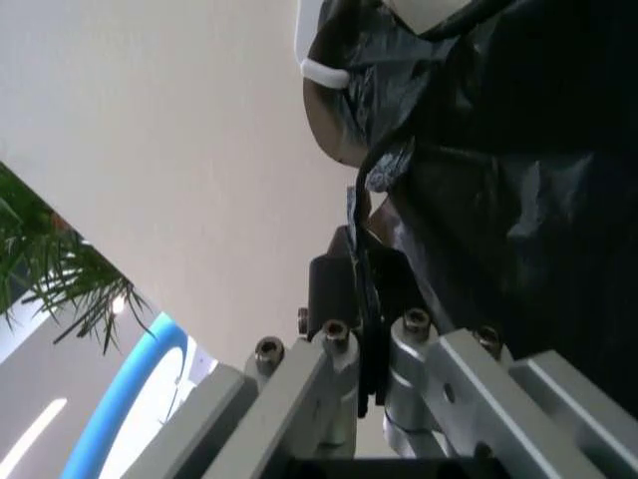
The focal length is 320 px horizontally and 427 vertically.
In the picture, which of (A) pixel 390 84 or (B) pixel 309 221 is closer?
(A) pixel 390 84

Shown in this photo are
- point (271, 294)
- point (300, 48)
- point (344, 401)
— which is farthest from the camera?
point (271, 294)

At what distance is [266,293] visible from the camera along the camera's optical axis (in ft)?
1.246

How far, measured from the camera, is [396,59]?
133 millimetres

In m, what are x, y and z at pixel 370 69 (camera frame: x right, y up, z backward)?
(0.024, 0.054, -0.136)

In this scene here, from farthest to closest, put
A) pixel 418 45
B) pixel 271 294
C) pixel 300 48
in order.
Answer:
pixel 271 294 > pixel 300 48 > pixel 418 45

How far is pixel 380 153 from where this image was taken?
0.444 feet

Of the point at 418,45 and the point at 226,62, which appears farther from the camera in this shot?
the point at 226,62

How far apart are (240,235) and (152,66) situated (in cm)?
14.3

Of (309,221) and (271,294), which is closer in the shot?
(309,221)

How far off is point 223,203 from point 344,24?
22.6 cm

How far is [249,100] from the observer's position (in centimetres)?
24.3

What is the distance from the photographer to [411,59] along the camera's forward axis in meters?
0.131

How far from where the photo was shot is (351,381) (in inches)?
3.61

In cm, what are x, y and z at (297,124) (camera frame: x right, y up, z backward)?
(-1.2, 6.1, -22.7)

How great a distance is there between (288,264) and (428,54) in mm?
219

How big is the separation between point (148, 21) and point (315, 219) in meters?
0.184

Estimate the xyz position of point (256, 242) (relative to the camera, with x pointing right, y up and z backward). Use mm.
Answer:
(-59, -2, -337)

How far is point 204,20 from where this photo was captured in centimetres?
22.9

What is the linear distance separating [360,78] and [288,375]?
102 mm

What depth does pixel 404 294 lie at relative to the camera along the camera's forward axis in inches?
4.31

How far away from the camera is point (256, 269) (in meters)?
0.365

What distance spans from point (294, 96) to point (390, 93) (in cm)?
9.6
